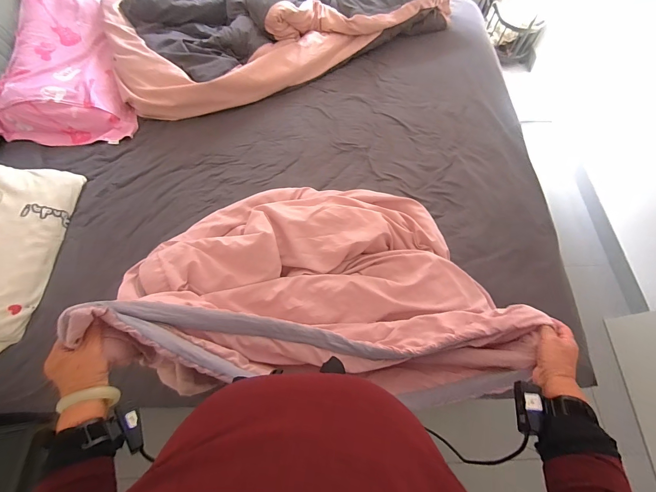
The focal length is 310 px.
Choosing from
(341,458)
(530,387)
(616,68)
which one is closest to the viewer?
(341,458)

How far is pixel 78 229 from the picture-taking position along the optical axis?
39.56 inches

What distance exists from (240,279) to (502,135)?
106.7cm

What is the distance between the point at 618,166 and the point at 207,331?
2136 mm

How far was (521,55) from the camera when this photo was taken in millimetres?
2089

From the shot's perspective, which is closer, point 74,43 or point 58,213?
point 58,213

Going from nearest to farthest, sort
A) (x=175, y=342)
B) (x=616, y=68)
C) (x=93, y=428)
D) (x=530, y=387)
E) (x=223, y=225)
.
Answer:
1. (x=93, y=428)
2. (x=530, y=387)
3. (x=175, y=342)
4. (x=223, y=225)
5. (x=616, y=68)

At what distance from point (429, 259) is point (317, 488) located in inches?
27.53

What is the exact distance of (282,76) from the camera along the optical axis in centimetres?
120.9

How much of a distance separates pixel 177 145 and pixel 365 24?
889 millimetres

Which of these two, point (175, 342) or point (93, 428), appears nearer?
point (93, 428)

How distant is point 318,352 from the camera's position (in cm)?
74.6

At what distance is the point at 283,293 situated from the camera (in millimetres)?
812

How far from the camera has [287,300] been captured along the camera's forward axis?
813 millimetres

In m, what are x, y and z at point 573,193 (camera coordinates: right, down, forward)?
(1.486, -0.315, 1.862)

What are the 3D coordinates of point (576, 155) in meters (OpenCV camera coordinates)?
(1.524, -0.553, 1.891)

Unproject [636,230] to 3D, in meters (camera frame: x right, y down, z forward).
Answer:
(1.486, -0.076, 1.484)

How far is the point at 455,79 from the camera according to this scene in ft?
4.188

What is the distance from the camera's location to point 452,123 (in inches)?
46.90

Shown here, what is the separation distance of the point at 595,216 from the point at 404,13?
146.7 cm

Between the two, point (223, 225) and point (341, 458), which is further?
point (223, 225)

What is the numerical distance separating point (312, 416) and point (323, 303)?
0.554 m

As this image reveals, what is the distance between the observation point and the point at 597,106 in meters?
1.813
